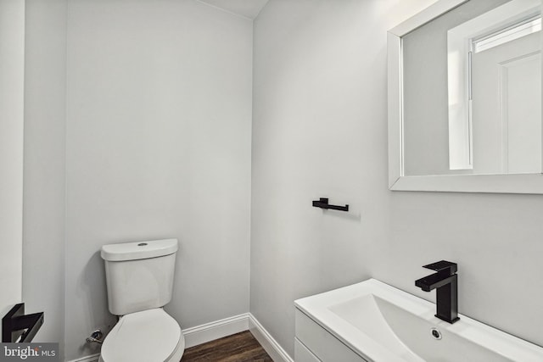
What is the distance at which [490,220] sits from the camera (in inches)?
30.5

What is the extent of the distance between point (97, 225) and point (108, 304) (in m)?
0.50

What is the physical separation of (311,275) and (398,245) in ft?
1.96

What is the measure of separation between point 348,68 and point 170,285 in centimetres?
163

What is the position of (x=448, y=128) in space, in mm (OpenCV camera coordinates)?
(587, -175, 899)

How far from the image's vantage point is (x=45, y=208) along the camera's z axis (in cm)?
124

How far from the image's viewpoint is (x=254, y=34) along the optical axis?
220 cm

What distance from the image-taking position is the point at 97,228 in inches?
66.6

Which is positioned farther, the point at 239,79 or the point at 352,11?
the point at 239,79

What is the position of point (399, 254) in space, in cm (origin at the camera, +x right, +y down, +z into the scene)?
(48, 28, 102)

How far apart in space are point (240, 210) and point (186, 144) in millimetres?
658

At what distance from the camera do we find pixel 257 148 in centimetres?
212

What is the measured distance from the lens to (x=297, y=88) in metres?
1.64

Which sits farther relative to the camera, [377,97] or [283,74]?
[283,74]

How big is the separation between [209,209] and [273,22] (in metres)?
1.43

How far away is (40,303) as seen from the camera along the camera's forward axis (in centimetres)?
119

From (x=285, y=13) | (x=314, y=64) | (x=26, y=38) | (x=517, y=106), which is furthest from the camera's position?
(x=285, y=13)

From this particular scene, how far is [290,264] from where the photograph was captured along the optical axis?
1.68m

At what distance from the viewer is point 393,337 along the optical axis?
0.90m

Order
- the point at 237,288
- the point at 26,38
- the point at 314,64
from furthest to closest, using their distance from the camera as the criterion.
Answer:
the point at 237,288 → the point at 314,64 → the point at 26,38

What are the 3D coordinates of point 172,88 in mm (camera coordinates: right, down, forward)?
(-700, -655, 1919)

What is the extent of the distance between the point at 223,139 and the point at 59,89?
39.8 inches

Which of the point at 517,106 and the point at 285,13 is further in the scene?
the point at 285,13
